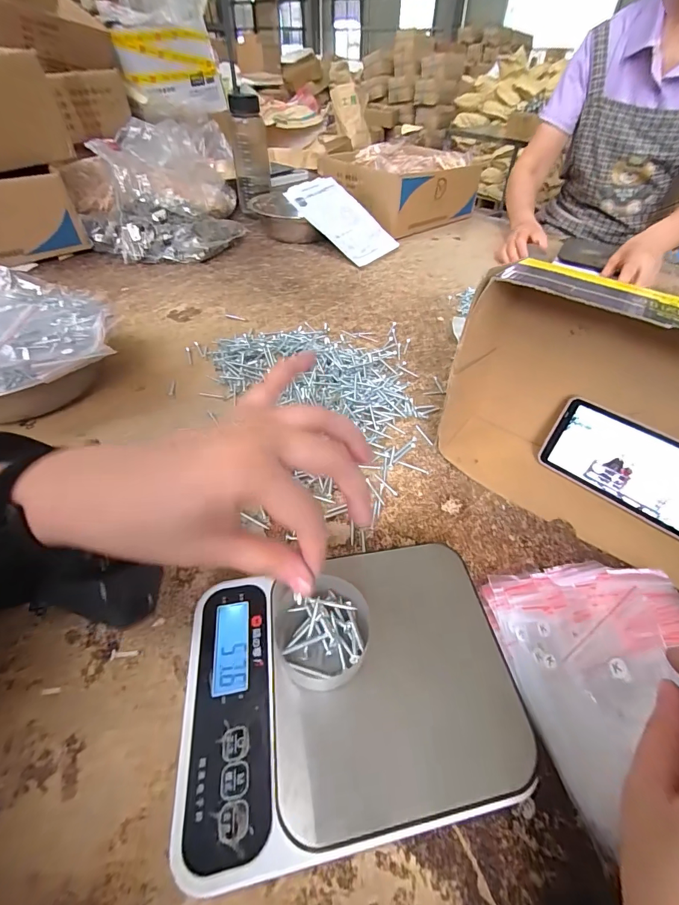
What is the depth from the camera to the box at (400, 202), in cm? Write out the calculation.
Opposite edges: (318, 171), (479, 183)
Real size across the view ≈ 39.3 cm
Apparent size = √((479 − 318)² + (183 − 171)²) = 161 px
Focal length ≈ 390 px
Depth = focal length × real size ÷ apparent size = 390 × 39.3 ÷ 161 = 95.2 cm
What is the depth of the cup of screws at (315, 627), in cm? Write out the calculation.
Opposite edges: (324, 576), (324, 691)
Real size across the view ≈ 7.1 cm
Apparent size = 691 − 576 = 115 px
Depth = focal length × real size ÷ apparent size = 390 × 7.1 ÷ 115 = 24.1 cm
